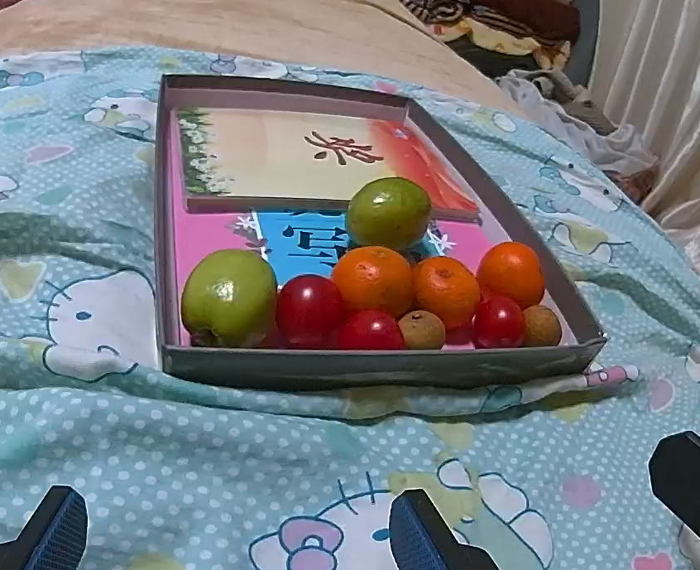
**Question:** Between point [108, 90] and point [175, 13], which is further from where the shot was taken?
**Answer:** point [175, 13]

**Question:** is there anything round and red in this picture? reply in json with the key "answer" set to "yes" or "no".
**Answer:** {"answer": "yes"}

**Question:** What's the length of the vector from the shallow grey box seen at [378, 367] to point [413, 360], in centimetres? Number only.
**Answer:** 1.5

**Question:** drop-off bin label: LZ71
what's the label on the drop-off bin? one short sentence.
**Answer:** the drop-off bin is labeled LZ71.

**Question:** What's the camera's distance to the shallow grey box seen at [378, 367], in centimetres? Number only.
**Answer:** 20.4

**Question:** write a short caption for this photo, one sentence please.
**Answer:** an assortment of colorful round fruits sits together in an open container.

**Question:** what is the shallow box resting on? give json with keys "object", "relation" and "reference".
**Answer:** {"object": "shallow box", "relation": "on", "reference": "light blue cartoon-print cloth"}

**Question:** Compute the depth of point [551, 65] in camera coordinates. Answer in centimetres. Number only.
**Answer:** 165.0

